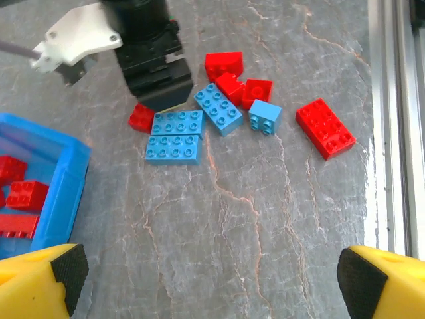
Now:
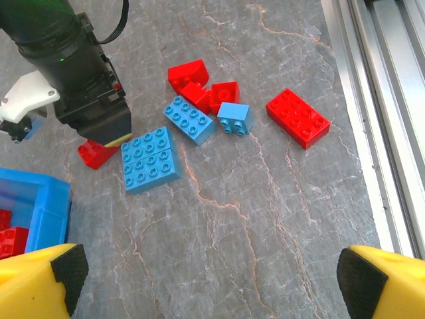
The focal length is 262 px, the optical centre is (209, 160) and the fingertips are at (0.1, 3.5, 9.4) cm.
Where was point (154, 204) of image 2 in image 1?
[171, 184]
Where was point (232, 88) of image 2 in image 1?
[267, 87]
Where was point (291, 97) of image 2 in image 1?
[323, 108]
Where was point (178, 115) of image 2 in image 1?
[209, 102]
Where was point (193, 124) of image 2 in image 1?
[223, 115]
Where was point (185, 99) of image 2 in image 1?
[218, 88]
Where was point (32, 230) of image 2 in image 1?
[52, 187]
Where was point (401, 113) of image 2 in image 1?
[423, 142]
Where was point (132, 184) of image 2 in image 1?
[152, 156]
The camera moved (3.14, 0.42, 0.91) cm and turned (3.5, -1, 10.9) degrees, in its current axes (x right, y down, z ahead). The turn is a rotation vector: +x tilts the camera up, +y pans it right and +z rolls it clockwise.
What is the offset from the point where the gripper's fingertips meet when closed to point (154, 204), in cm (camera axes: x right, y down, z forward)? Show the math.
In image 1: (171, 184)
Lens distortion: small
Without the rotation = (171, 184) rotated by (-3.5, 1, -10.9) degrees = (182, 206)
Parallax in x = 182 - 154 = 28 px
Pixels from centre = 182 - 209 = -27 px
Depth = (focal length * move right - pixels from centre * move ahead) / parallax = (262 * 3.14 - (-27) * 0.91) / 28 = (822.68 - (-24.57)) / 28 = 847.25 / 28 = 30.3 cm
Right of the camera = (x - centre x) * depth / focal length = (154 - 209) * 30.3 / 262 = -6.4 cm
Down from the camera = (y - centre y) * depth / focal length = (204 - 160) * 30.3 / 262 = 5.1 cm
Offset = (right, down, depth) - fingertips = (-6.4, 5.1, 30.3) - (0.1, 3.5, 9.4) = (-6.5, 1.6, 20.9) cm
Would closing now pinch that exact spot? no
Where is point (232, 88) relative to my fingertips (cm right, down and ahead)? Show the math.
In image 1: (267, 87)
Lens distortion: small
Without the rotation = (267, 87) rotated by (-3.5, 1, -10.9) degrees = (258, 94)
Parallax in x = 258 - 232 = 26 px
Pixels from centre = 258 - 209 = 49 px
Depth = (focal length * move right - pixels from centre * move ahead) / parallax = (262 * 3.14 - 49 * 0.91) / 26 = (822.68 - 44.59) / 26 = 778.09 / 26 = 29.9 cm
Right of the camera = (x - centre x) * depth / focal length = (232 - 209) * 29.9 / 262 = 2.6 cm
Down from the camera = (y - centre y) * depth / focal length = (88 - 160) * 29.9 / 262 = -8.2 cm
Offset = (right, down, depth) - fingertips = (2.6, -8.2, 29.9) - (0.1, 3.5, 9.4) = (2.5, -11.7, 20.5) cm
Would closing now pinch that exact spot? no
